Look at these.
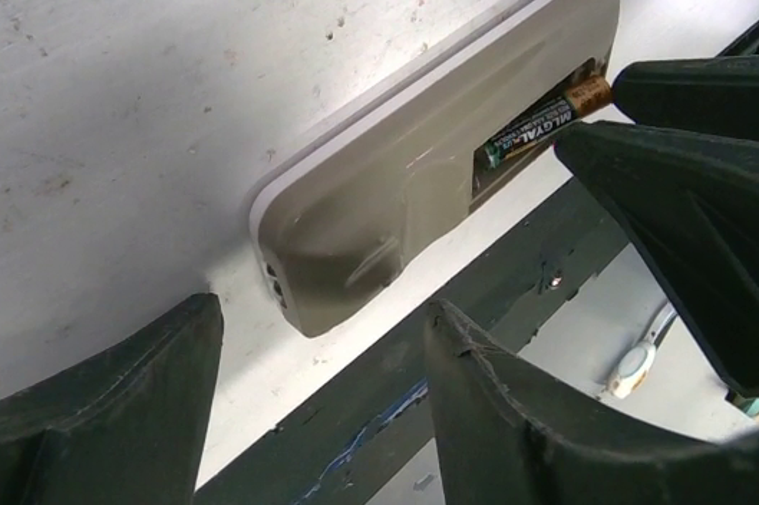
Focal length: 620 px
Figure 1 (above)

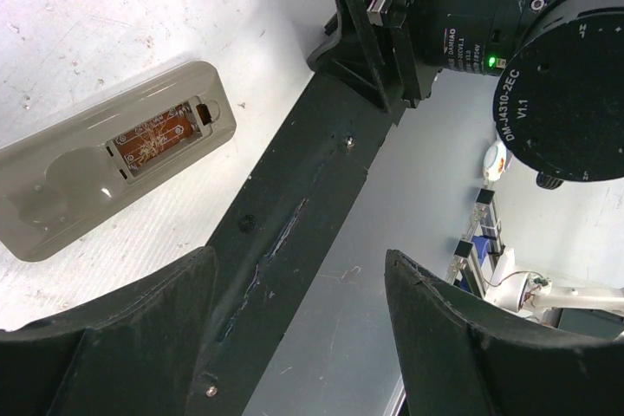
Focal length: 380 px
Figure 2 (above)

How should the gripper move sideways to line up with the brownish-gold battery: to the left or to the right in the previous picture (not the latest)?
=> right
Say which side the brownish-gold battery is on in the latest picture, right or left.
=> left
